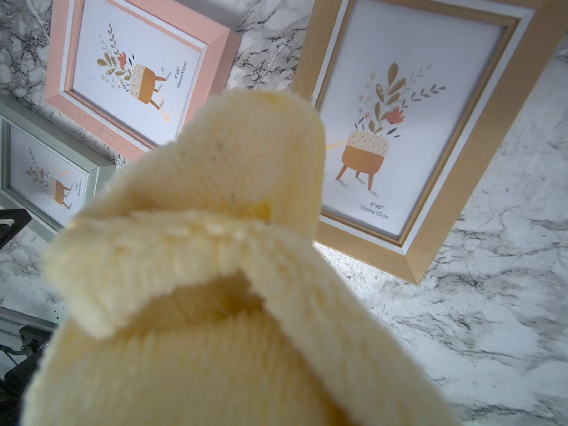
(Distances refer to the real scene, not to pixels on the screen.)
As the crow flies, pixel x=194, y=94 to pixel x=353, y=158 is 15 centimetres.
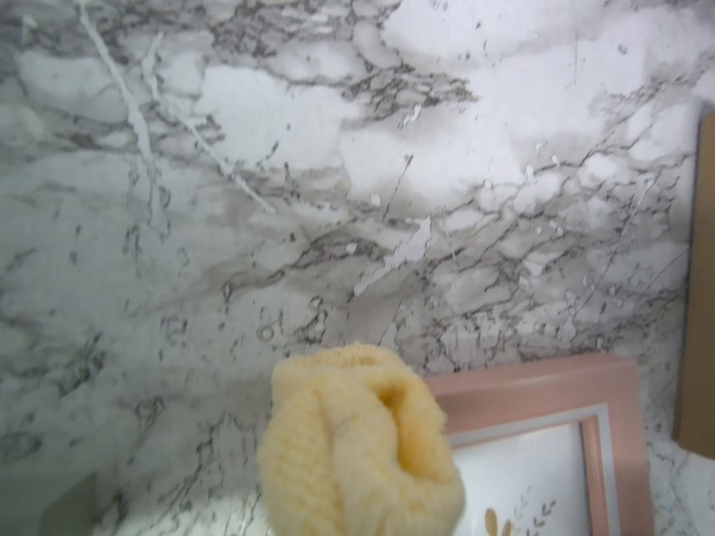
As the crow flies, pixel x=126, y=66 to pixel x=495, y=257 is 16 centimetres.
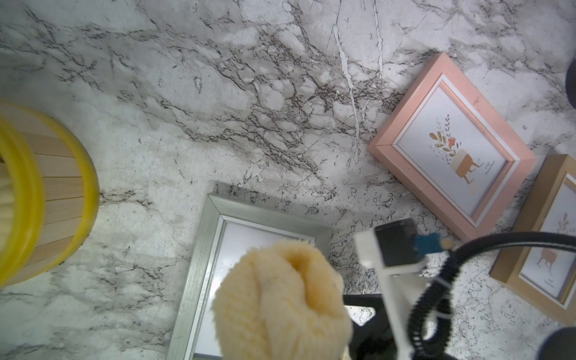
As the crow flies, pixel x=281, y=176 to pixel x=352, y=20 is 19 centimetres.
